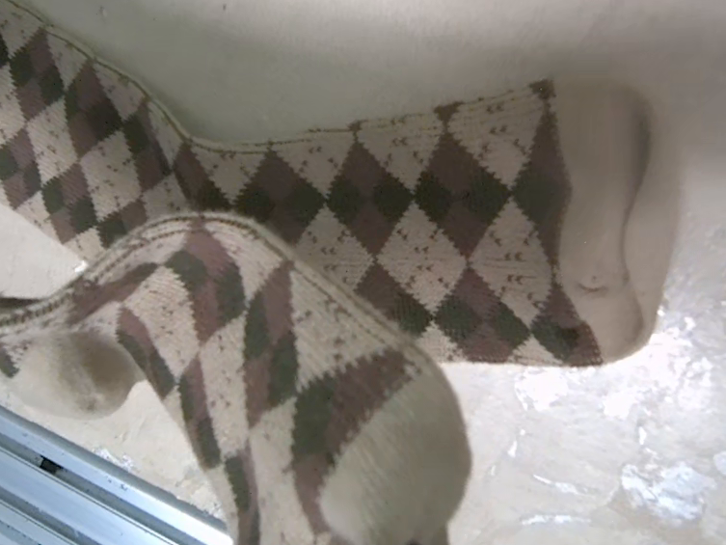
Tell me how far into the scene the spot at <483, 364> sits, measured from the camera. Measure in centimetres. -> Approximately 19.9 centimetres.
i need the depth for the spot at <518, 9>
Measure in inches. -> Estimated at 6.9 inches.
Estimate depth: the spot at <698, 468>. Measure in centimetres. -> I'd estimate 19.5 centimetres.
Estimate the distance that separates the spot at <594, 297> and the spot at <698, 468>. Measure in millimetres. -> Roughly 59 millimetres.
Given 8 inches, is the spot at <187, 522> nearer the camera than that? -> No
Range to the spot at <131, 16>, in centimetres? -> Close to 22.4 centimetres.
